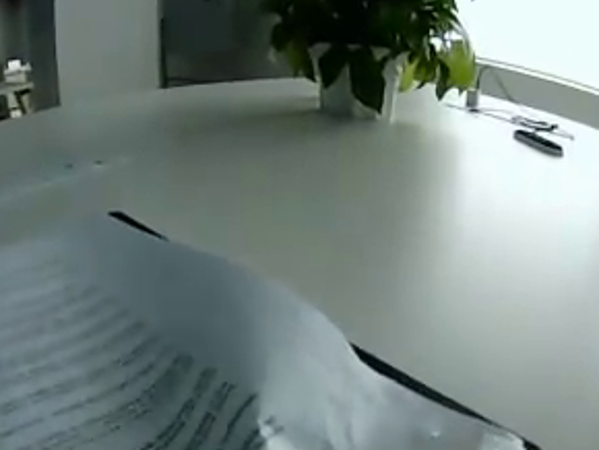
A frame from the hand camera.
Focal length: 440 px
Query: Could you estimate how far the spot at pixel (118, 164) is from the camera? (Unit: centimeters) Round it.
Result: 44 cm
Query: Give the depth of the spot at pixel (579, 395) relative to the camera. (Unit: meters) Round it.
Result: 0.16 m
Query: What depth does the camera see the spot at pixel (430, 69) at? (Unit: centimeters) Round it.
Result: 72 cm
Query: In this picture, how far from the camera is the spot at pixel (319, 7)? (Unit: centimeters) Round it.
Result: 65 cm
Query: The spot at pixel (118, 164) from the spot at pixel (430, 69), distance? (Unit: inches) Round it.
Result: 22 in
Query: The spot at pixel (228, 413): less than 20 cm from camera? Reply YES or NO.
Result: YES
